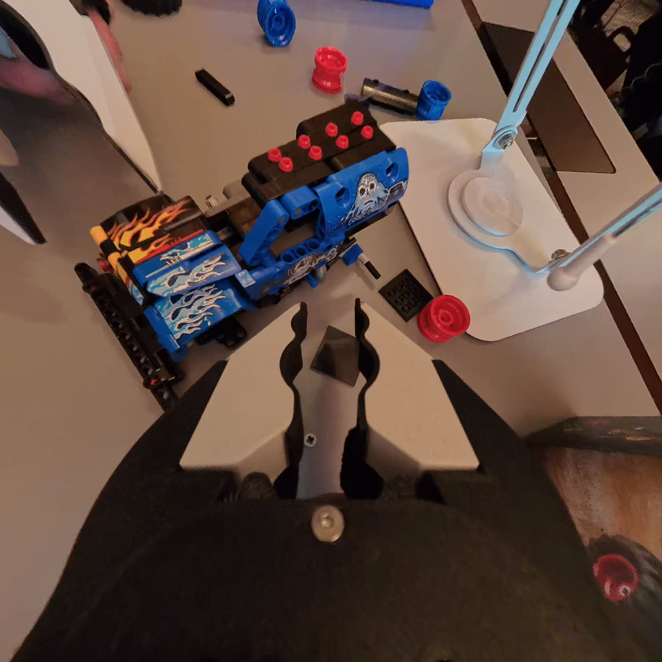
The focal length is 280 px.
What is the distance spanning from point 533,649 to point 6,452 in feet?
0.710

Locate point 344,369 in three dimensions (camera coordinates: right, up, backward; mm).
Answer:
(9, -26, -187)

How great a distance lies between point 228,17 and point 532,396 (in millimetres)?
443

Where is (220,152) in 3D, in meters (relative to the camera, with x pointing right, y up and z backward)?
(-0.088, 0.143, -0.222)

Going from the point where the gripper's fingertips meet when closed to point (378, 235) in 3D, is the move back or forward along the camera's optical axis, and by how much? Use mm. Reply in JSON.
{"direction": "forward", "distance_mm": 77}

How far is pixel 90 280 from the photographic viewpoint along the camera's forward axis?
15.7cm

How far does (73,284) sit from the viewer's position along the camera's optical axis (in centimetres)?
17.0

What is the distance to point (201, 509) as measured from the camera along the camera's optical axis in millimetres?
55

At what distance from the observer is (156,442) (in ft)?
0.219

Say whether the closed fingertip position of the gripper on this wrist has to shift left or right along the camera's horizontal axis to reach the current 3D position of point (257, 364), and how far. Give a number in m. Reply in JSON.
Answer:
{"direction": "left", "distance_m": 0.025}

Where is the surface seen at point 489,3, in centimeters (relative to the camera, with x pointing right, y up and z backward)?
(22.4, 46.4, -39.4)

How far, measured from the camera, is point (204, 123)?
228mm

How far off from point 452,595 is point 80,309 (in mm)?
217

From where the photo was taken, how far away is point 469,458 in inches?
2.54

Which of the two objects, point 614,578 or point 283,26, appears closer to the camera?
point 614,578

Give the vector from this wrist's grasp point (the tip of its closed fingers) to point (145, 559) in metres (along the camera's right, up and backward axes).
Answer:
(-0.030, -0.052, 0.108)

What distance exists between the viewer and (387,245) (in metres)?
0.228

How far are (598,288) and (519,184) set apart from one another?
0.402 ft

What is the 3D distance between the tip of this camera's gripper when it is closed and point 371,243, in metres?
0.097

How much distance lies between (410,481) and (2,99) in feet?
1.141

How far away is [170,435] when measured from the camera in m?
0.068

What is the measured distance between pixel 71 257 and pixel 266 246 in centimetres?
14.3

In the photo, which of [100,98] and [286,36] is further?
[286,36]

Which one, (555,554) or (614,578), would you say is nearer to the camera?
(555,554)

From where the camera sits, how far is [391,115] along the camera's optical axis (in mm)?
279

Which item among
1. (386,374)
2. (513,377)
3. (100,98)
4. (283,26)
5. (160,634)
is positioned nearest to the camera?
(160,634)

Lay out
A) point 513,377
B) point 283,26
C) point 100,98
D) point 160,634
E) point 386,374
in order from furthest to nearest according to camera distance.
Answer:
point 283,26 → point 513,377 → point 100,98 → point 386,374 → point 160,634
